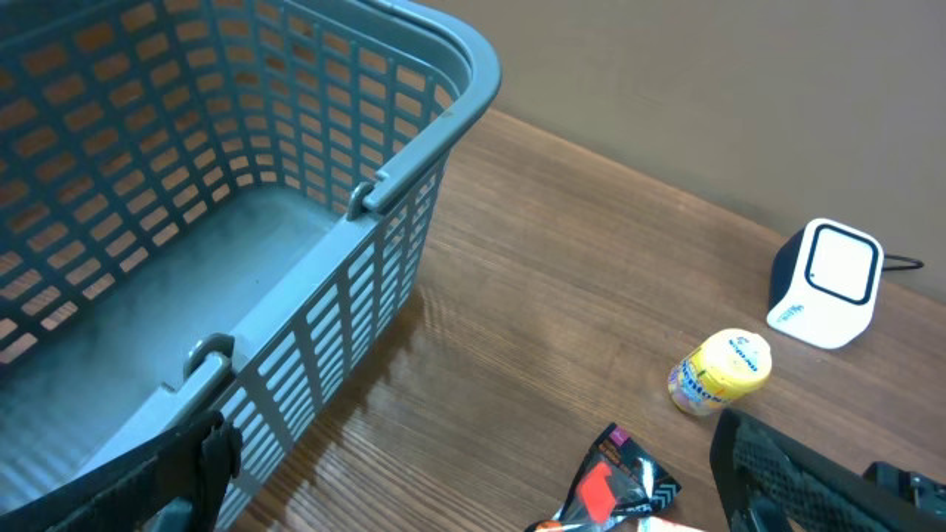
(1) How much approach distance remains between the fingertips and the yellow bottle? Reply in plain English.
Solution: About 271 mm, forward only.
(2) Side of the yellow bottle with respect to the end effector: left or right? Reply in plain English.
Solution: Pretty sure it's right.
